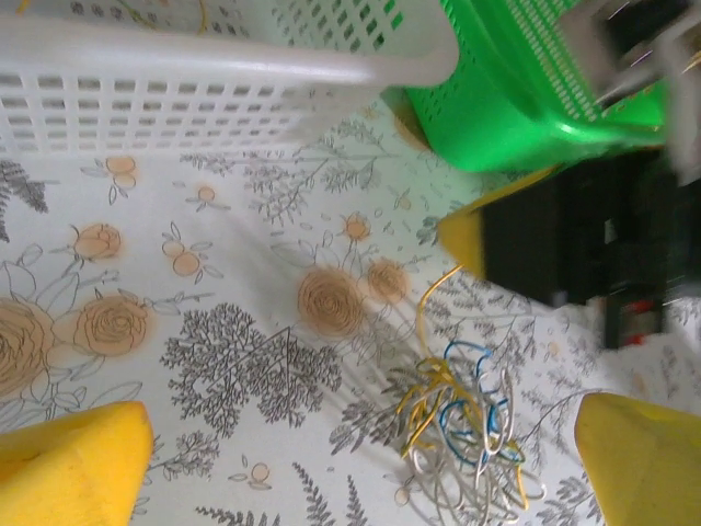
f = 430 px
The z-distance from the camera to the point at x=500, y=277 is 19.3 centimetres.
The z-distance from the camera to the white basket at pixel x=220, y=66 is 13.1 centimetres.
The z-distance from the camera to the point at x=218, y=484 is 17.6 centimetres.
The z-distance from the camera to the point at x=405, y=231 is 28.3 centimetres.
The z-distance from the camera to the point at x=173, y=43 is 12.3 centimetres.
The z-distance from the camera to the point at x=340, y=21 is 24.3 centimetres.
